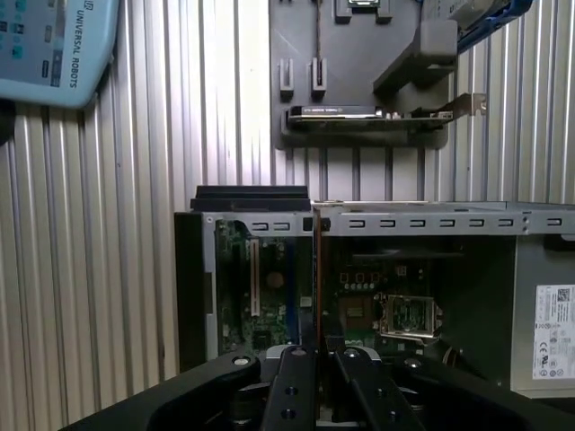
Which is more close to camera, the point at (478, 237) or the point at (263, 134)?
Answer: The point at (478, 237)
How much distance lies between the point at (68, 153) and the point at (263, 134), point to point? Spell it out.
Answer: Twenty-three centimetres
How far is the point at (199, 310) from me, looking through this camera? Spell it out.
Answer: Twenty-six centimetres
